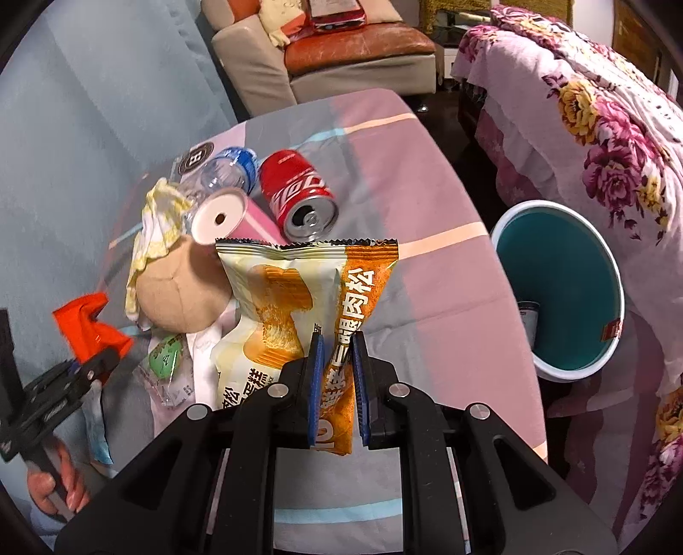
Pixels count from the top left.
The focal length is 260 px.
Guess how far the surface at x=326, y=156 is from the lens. about 30.9 centimeters
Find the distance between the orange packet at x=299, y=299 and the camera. about 13.7 centimeters
